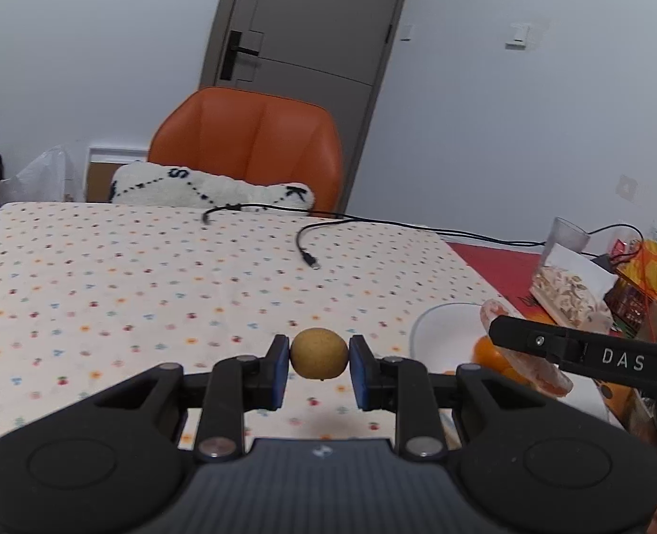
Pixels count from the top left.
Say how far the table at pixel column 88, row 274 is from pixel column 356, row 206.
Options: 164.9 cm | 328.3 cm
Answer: 164.9 cm
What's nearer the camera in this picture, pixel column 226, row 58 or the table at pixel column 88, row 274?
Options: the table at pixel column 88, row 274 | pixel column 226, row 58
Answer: the table at pixel column 88, row 274
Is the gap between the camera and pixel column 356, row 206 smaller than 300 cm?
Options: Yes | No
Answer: Yes
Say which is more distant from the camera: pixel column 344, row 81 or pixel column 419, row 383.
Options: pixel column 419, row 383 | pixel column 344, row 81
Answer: pixel column 344, row 81
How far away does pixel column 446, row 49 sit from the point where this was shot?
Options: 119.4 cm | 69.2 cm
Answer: 119.4 cm
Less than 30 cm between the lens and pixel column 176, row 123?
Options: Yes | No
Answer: No
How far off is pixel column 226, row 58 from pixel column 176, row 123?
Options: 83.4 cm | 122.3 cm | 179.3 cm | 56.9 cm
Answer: 83.4 cm
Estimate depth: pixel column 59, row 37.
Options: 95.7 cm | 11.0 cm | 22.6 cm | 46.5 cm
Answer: 95.7 cm
